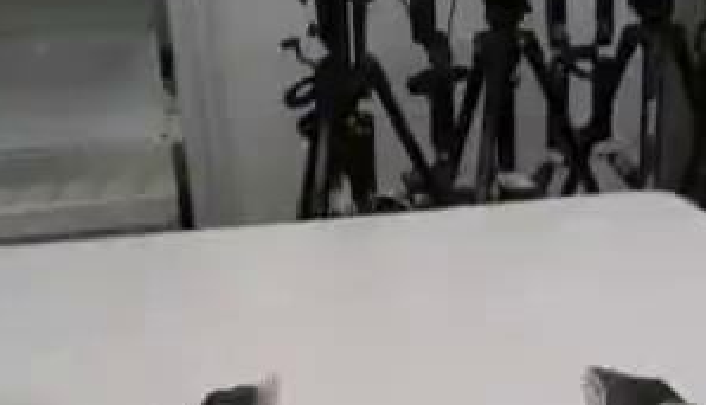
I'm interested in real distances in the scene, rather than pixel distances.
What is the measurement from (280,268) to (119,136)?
0.92 m

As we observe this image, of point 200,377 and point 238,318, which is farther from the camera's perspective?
point 238,318

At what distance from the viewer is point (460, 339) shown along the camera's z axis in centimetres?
46.9

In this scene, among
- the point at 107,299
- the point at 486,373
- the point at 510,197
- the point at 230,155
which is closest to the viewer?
the point at 486,373

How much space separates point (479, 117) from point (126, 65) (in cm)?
62.1

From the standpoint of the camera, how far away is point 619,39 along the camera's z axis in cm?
133.8

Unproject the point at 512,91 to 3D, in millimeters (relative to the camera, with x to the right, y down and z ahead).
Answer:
(266, -184, 1292)

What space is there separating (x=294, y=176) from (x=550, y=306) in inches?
46.84

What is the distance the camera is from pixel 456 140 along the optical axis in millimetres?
1271

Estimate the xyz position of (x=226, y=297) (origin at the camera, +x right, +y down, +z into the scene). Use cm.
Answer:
(-8.9, 6.8, 56.8)

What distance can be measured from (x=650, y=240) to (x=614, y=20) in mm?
960

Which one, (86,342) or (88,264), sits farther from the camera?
(88,264)

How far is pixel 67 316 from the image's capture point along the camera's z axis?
0.56 metres

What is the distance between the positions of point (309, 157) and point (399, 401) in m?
0.87

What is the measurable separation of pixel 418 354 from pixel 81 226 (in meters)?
0.74

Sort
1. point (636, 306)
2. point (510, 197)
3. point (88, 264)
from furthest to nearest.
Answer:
point (510, 197) → point (88, 264) → point (636, 306)

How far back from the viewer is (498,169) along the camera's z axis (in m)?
1.32

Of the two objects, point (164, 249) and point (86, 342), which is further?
point (164, 249)

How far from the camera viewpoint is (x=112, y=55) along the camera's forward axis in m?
1.41

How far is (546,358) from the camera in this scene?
0.44 m

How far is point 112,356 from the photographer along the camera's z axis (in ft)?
1.60

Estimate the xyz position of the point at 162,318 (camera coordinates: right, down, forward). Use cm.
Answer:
(-12.8, 7.9, 54.0)

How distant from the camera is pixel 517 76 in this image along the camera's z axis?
1.29 m
